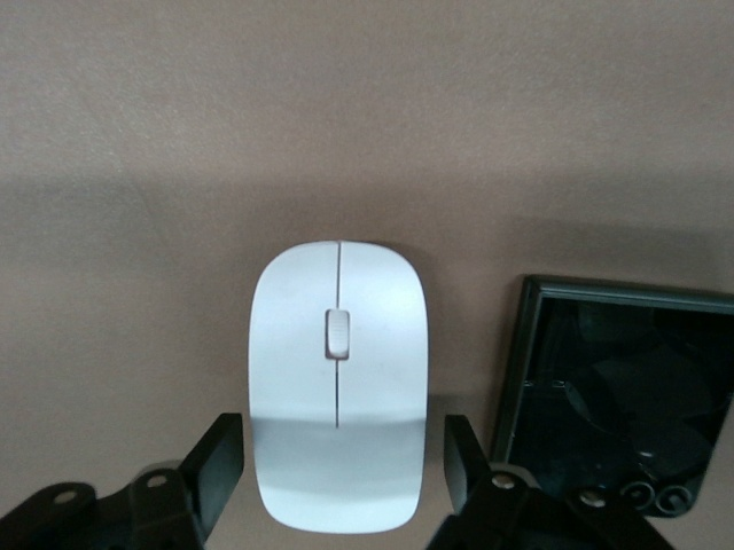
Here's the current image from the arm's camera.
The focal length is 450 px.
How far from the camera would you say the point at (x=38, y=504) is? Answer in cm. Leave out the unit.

10.0

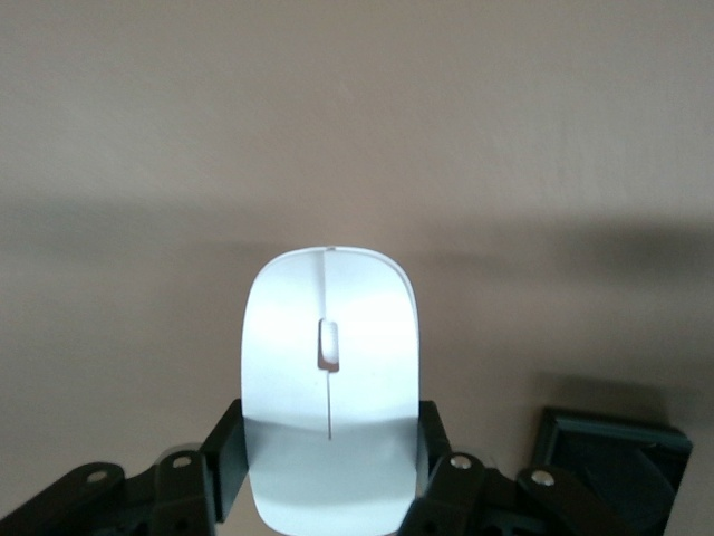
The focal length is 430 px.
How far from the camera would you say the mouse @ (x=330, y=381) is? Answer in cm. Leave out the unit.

13.6

